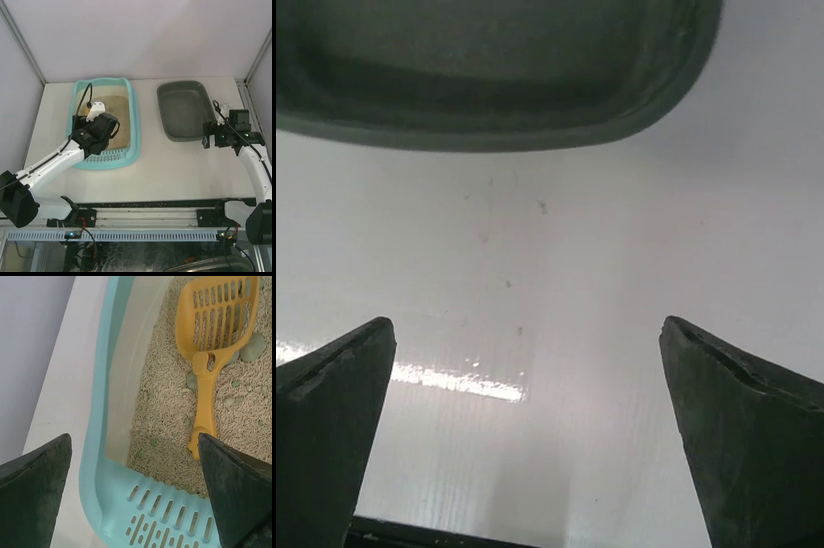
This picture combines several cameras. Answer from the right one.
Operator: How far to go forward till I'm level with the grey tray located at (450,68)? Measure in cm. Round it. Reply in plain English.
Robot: It's 18 centimeters.
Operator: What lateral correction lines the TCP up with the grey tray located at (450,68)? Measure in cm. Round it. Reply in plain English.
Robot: 4 centimeters left.
